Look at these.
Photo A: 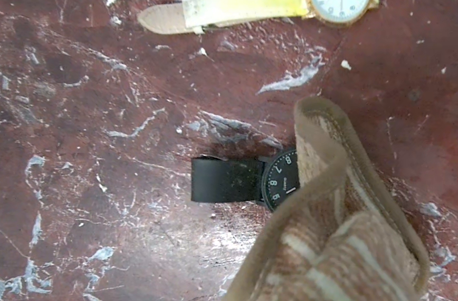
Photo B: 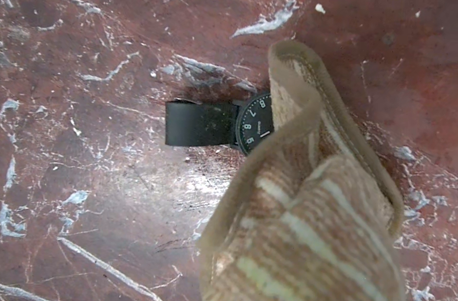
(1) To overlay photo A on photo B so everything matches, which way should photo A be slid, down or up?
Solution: up
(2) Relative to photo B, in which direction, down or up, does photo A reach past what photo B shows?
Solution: up
